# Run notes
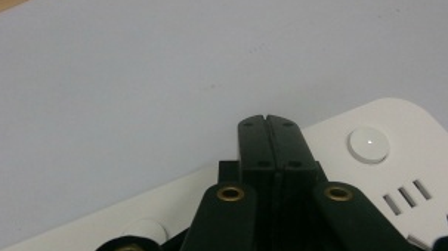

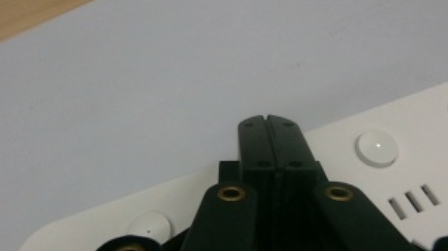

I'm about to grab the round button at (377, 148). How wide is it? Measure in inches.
The round button at (377, 148): about 0.6 inches.
